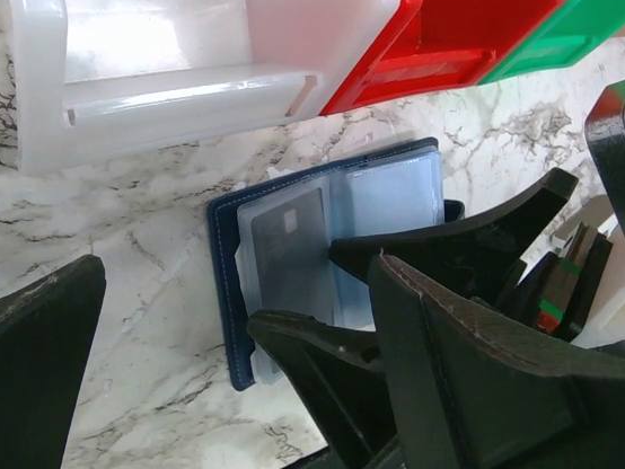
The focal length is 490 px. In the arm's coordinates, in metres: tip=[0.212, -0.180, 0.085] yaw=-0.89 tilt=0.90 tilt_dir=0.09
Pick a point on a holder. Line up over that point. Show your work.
Holder: at (228, 279)
Where the gripper would land: (142, 224)
Error right in the picture ~ 0.041 m
Error up in the picture ~ -0.031 m
Picture right, in the arm's axes = (cos(yaw), sin(yaw)) = (cos(-0.89), sin(-0.89)) = (0.629, -0.777)
Picture up, in the arm's axes = (-sin(yaw), cos(yaw)) = (0.777, 0.629)
Move = error right * picture right + error up * picture up = 0.041 * (0.629, -0.777) + (-0.031) * (0.777, 0.629) = (0.002, -0.051) m
New position = tip + move = (0.212, -0.180) + (0.002, -0.051) = (0.214, -0.231) m
Distance to move = sqrt(0.002**2 + (-0.051)**2) = 0.051 m
Lined up before moving (within 0.02 m)? 0.051 >= 0.02, so no
